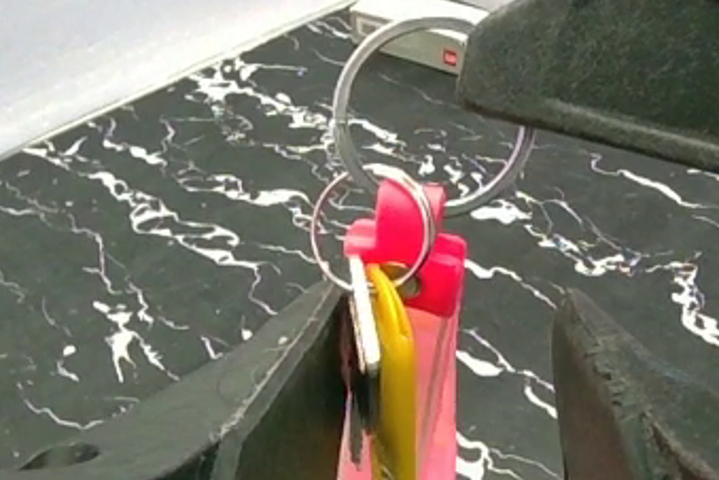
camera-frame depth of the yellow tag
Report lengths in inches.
about 4.9in
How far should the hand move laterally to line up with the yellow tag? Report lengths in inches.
left: 0.3in
